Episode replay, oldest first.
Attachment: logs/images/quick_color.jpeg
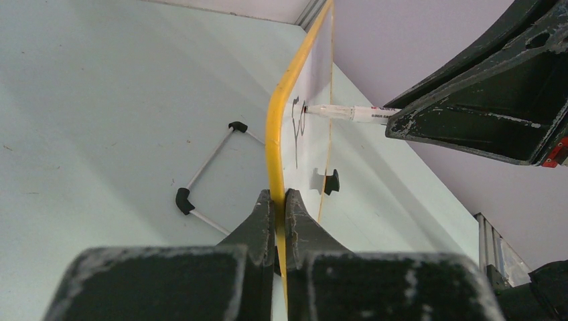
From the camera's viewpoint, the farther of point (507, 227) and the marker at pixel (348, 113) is point (507, 227).
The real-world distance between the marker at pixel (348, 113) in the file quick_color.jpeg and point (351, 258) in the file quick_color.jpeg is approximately 15 cm.
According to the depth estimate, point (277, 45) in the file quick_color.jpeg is 64 cm from the camera.
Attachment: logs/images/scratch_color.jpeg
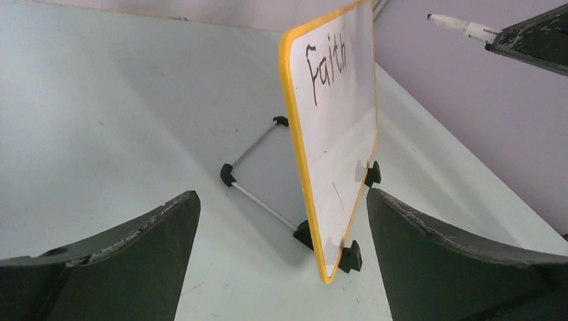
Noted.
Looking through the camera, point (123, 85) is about 33 cm away.
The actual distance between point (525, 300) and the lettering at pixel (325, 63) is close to 20 cm.
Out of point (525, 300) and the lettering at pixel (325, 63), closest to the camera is point (525, 300).
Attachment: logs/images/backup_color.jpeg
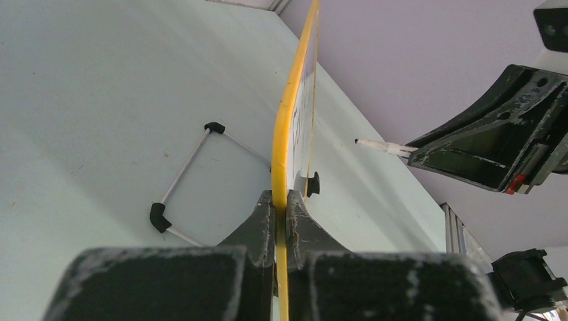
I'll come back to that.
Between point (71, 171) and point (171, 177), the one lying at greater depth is point (171, 177).
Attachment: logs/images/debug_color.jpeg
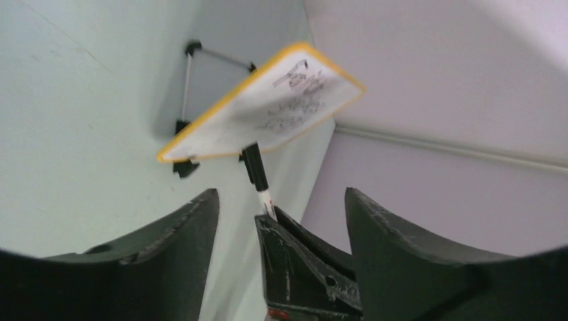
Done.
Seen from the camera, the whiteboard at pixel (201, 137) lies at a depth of 32 cm.
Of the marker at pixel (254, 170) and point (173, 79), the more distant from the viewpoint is point (173, 79).
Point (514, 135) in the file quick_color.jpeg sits 16 cm from the camera.
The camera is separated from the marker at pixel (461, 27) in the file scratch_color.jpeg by 22 cm.
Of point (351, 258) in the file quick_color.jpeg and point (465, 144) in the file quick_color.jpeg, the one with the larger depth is point (465, 144) in the file quick_color.jpeg.
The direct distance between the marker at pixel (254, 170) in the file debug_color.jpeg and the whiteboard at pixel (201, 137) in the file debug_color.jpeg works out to 11 cm.
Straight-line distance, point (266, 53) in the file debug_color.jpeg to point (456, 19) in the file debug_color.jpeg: 34 cm.
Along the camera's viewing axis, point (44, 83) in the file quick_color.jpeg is 26 cm out.
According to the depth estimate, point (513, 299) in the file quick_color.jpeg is 47 cm from the camera.
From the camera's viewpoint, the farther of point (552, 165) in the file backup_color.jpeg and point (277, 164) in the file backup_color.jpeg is point (552, 165) in the file backup_color.jpeg.
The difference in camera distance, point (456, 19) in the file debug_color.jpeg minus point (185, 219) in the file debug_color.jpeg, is 41 cm.
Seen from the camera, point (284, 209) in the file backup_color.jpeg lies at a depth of 12 cm.
